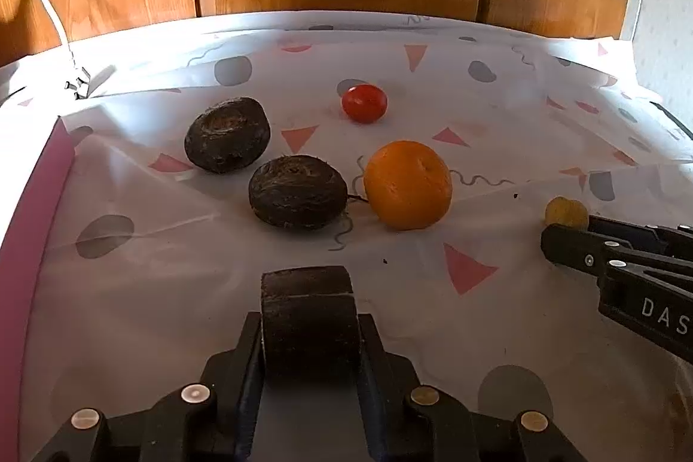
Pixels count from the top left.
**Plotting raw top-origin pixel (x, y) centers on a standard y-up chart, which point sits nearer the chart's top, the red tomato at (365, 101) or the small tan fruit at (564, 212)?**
the small tan fruit

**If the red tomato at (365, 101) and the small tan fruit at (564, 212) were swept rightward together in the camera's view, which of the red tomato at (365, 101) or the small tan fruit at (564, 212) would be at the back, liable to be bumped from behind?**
the red tomato

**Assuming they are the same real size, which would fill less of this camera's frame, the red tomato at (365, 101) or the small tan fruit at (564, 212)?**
the red tomato

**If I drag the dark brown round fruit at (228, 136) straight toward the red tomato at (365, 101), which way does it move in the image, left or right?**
right

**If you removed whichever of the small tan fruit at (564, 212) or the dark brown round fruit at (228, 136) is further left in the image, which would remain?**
the small tan fruit

